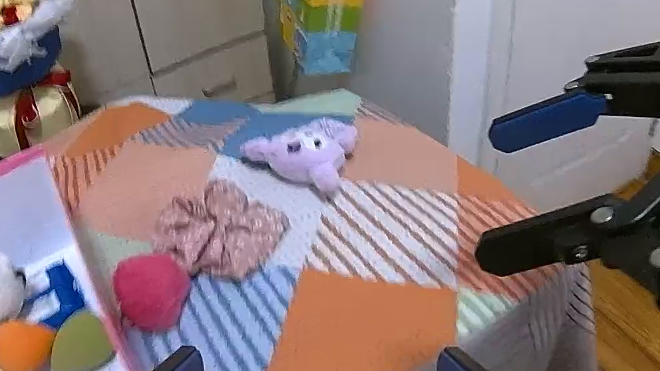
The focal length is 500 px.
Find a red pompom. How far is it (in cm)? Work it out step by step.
Pixel: (150, 292)
Endpoints: (144, 254), (163, 331)
Size in pixels = √((163 - 144)² + (331 - 254)²) = 79 px
True size ≈ 5.8 cm
Distance from the camera = focal length · true size / size in pixels = 500 · 5.8 / 79 = 36.7 cm
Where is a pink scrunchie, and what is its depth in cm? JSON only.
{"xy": [220, 229], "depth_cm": 39.1}
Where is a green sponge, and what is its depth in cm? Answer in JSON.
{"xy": [80, 352], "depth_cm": 31.0}
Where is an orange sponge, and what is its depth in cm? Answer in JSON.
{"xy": [20, 348], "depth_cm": 29.3}
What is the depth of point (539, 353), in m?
0.376
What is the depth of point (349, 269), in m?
0.387
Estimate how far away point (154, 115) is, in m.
0.609
